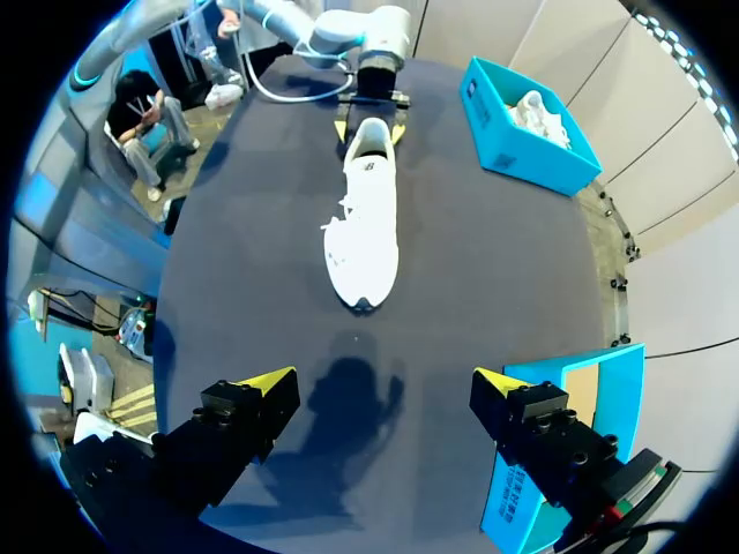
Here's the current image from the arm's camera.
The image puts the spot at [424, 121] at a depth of 19.1 in.
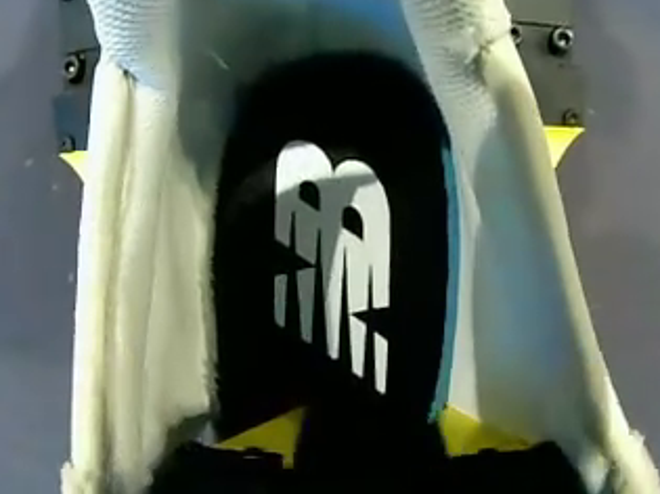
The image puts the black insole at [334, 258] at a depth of 4.3 in.
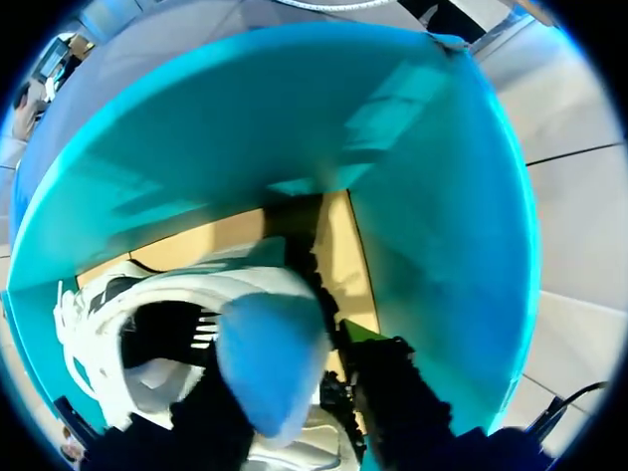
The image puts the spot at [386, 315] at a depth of 5.5 in.
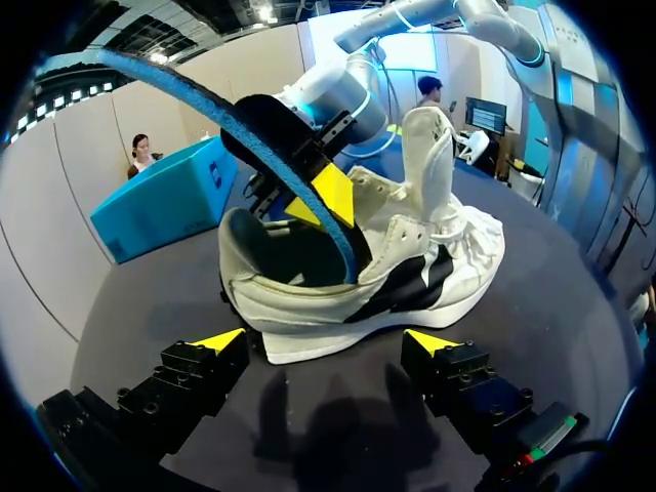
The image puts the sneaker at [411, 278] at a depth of 5.7 in.
